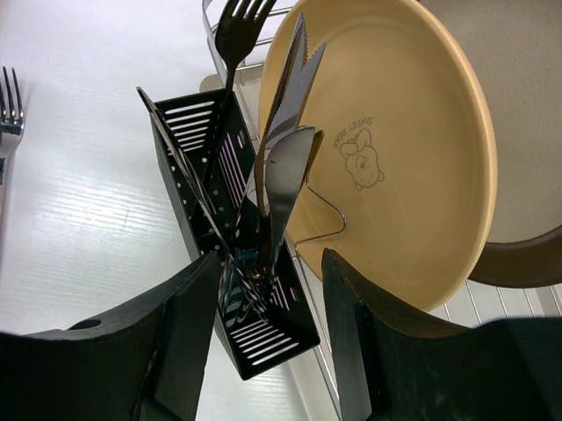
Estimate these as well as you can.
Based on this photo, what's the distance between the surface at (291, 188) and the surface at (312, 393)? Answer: 254 mm
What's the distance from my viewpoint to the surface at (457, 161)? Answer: 162 mm
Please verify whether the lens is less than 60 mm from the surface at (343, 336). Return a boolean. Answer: false
